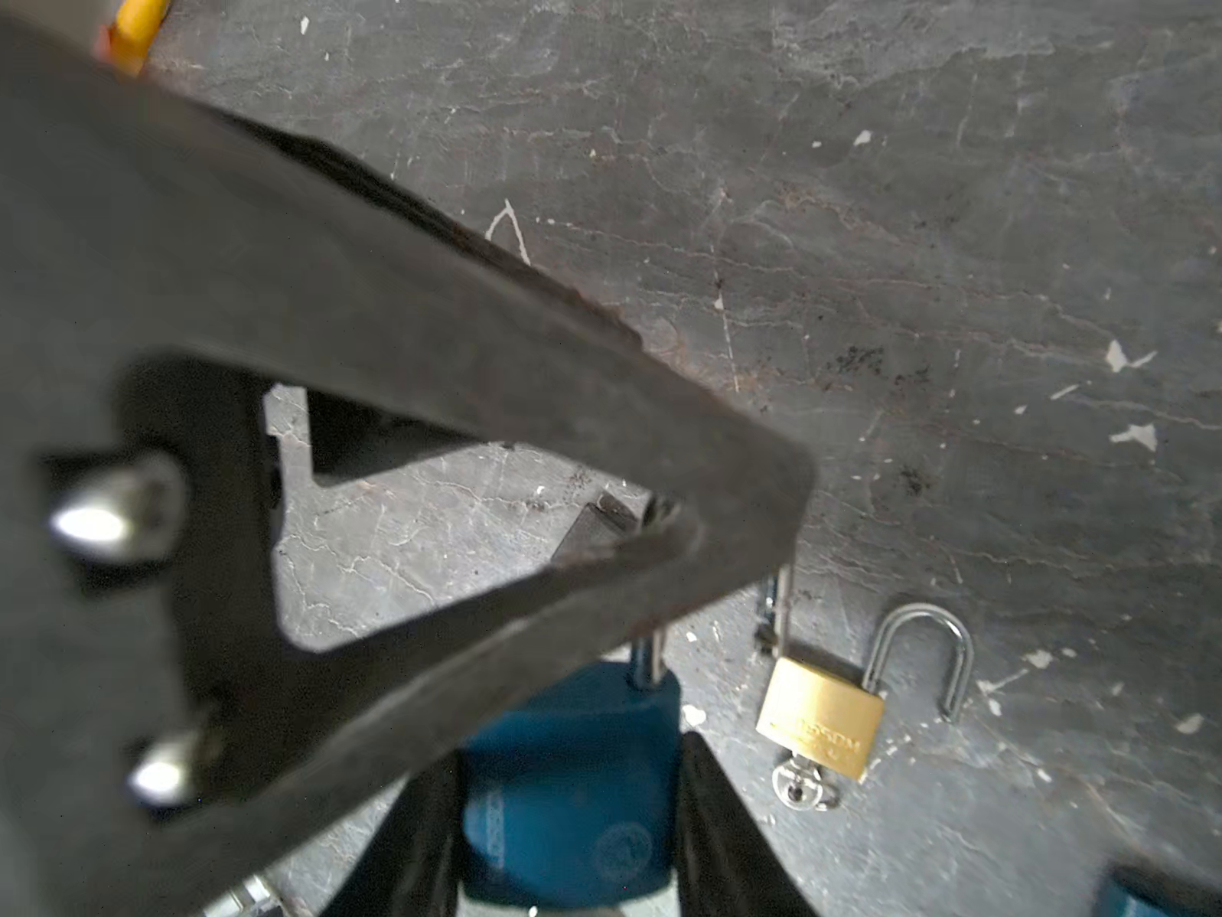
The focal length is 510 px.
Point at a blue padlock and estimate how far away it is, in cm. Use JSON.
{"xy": [567, 859], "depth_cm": 7.5}
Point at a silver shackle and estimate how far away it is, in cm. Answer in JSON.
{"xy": [919, 610], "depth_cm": 17.4}
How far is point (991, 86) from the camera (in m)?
0.19
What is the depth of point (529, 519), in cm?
23.2
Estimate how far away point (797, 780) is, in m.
0.18
